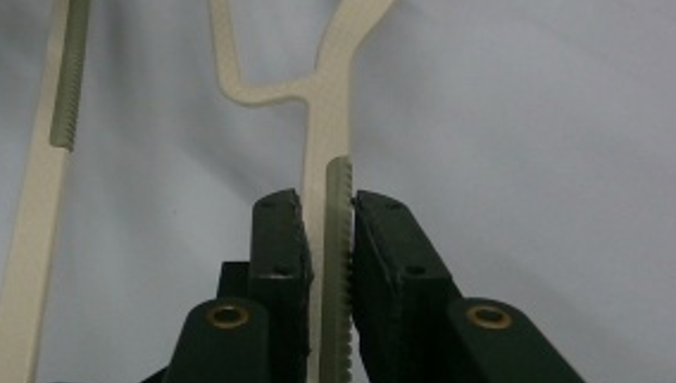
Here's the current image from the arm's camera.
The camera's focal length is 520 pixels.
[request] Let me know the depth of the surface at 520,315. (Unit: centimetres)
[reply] 7.2 centimetres
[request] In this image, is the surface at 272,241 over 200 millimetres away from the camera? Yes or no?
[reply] no
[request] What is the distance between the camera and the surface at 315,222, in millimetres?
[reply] 96 millimetres
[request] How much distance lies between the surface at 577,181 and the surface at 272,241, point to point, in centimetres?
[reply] 12.8 centimetres
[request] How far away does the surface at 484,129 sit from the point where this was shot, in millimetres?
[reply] 182 millimetres
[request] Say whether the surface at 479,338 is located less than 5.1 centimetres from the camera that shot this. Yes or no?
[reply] no
